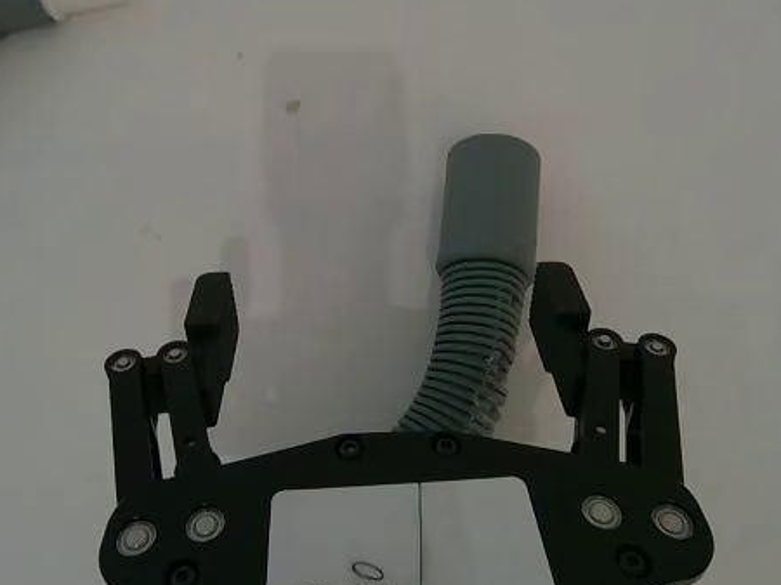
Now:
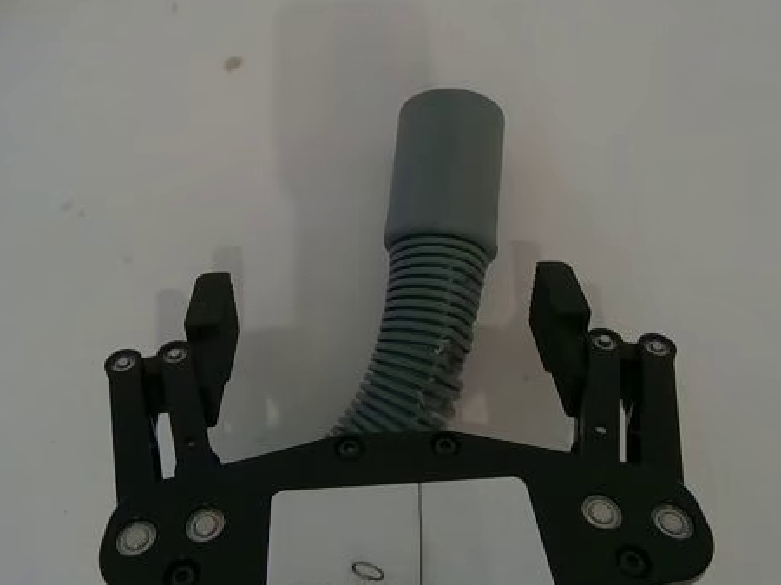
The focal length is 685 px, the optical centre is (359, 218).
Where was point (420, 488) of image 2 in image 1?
on the gripper
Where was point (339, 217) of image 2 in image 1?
[388, 245]
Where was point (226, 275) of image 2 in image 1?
on the gripper
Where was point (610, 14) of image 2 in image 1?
[626, 74]
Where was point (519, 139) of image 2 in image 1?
[548, 181]
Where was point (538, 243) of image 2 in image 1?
hidden
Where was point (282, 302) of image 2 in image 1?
[337, 319]
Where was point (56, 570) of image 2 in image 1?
hidden
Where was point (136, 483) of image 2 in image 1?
on the gripper
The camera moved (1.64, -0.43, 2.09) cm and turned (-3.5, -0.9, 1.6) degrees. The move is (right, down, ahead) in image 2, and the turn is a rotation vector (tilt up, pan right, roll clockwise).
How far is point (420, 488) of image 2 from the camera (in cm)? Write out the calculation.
Same point in image 1: it moves with the camera, so can't triangulate
Depth ≈ 10.8 cm
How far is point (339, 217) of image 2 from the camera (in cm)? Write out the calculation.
Same point in image 1: (388, 245)
Lens distortion: small
Corrected for the turn = (388, 245) rotated by (3.5, 0.9, -1.6) degrees = (399, 202)
Shift in x = 399 - 339 = 60 px
Pixels from centre = 399 - 359 = 40 px
Depth = (focal length × move right - pixels from centre × move ahead) / shift = (685 × 1.64 - 40 × 2.09) / 60 = (1123.4 - 83.6) / 60 = 1039.8 / 60 = 17.3 cm
